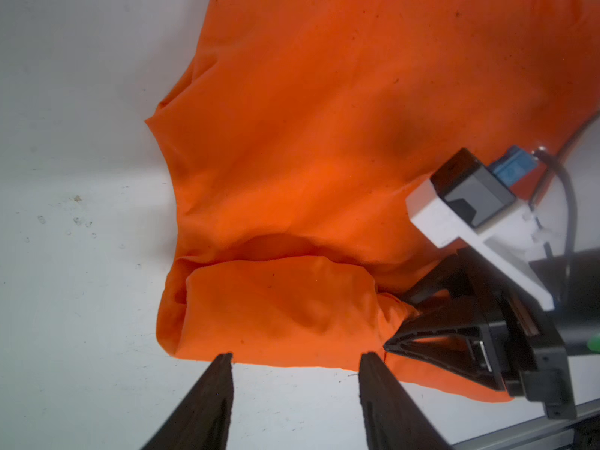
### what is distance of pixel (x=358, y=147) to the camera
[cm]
Maybe 19.2 cm.

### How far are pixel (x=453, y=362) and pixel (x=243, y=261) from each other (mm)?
Approximately 166 mm.

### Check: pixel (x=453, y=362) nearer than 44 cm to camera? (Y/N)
Y

